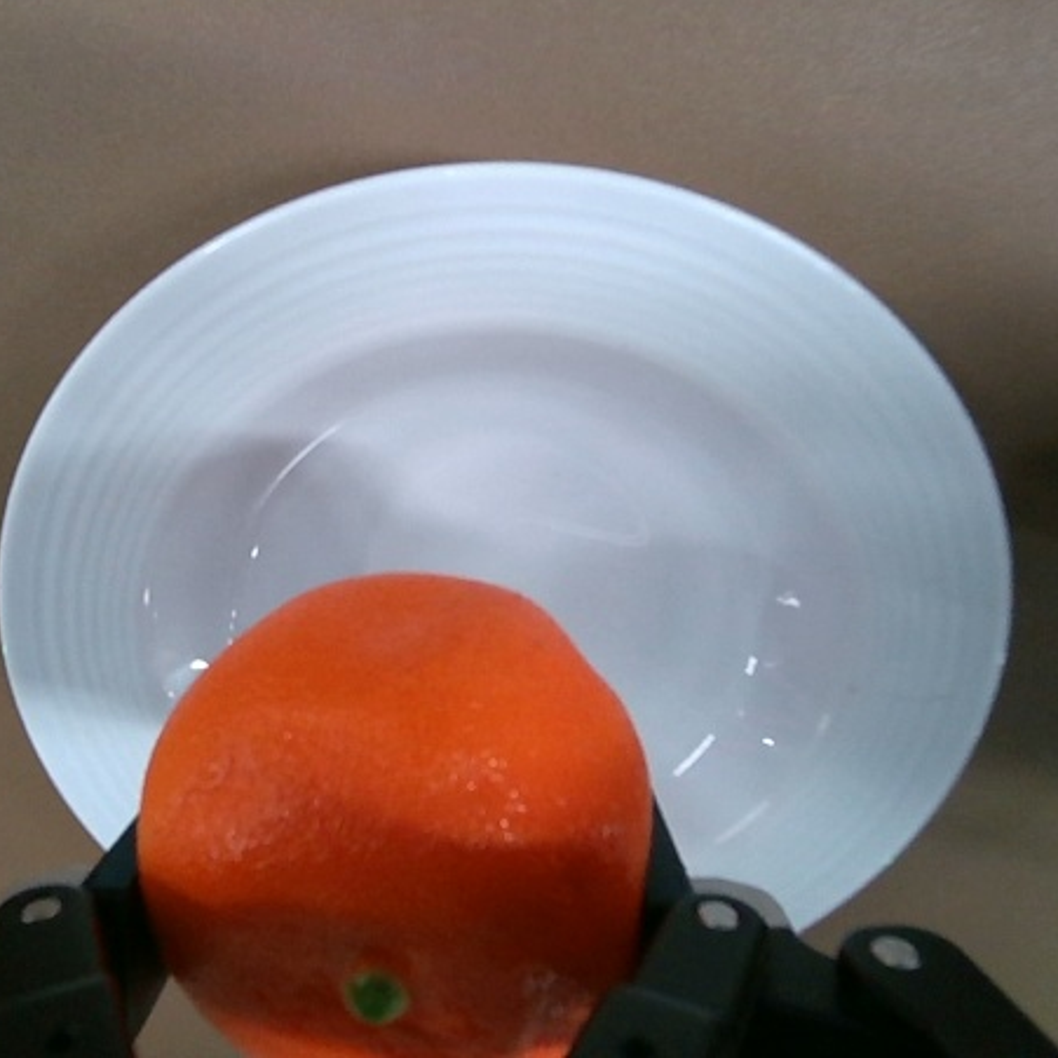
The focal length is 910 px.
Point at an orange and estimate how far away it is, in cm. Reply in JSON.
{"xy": [397, 805], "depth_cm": 10.5}
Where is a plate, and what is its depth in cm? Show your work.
Pixel: (580, 388)
Endpoints: (19, 466), (1006, 584)
Apparent size = sqrt((1006 - 19)**2 + (584 - 466)**2) = 994 px
True size ~ 20.5 cm
Distance = focal length * true size / apparent size = 910 * 20.5 / 994 = 18.8 cm
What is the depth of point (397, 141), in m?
0.185
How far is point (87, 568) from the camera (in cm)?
19.7
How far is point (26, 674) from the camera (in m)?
0.206
